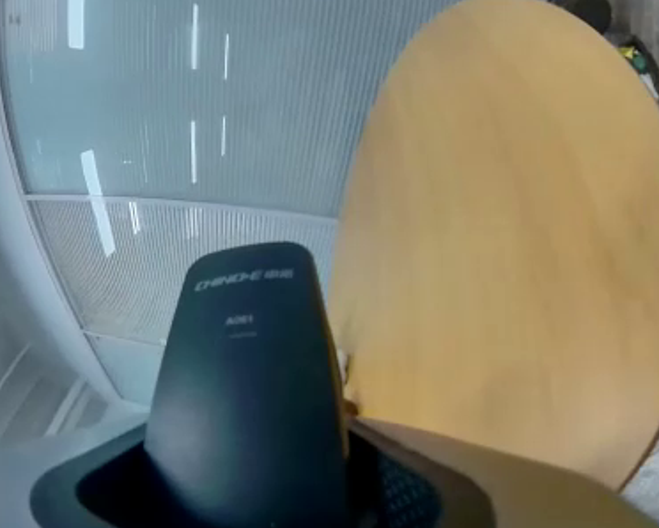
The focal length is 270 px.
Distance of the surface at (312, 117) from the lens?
35.5 inches
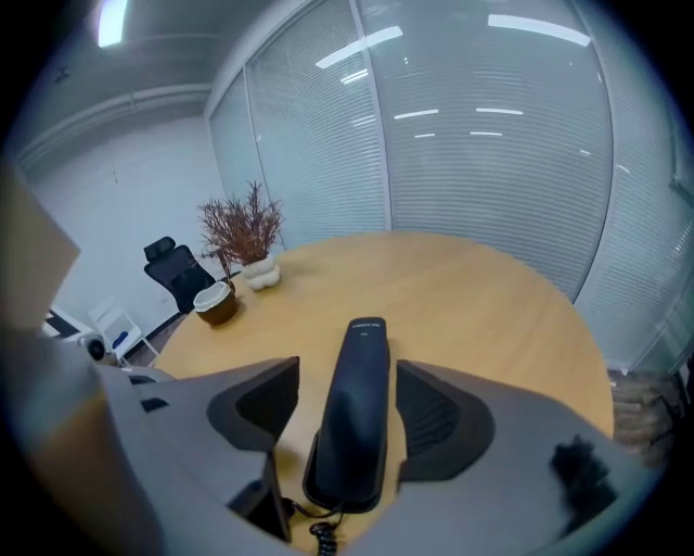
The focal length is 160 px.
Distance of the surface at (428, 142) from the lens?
20.8 inches
